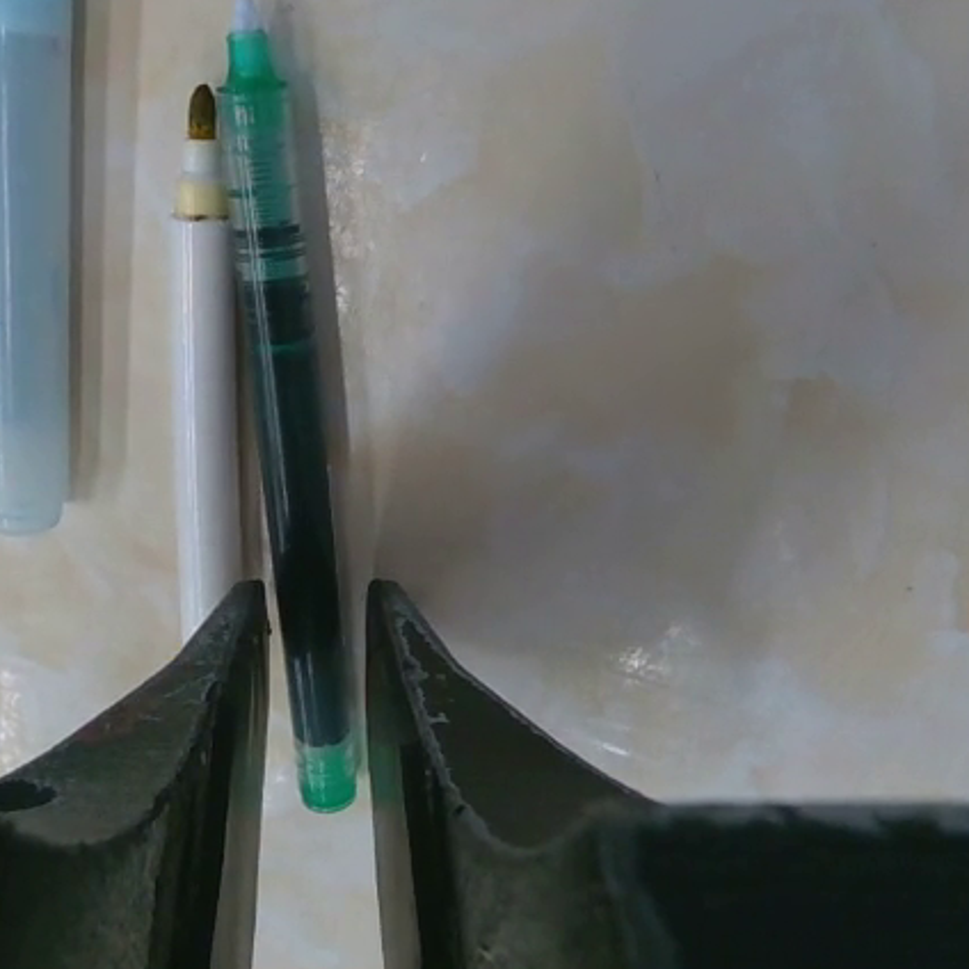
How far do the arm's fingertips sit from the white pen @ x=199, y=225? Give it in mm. 57 millimeters
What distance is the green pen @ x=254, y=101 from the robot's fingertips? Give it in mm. 71 millimeters
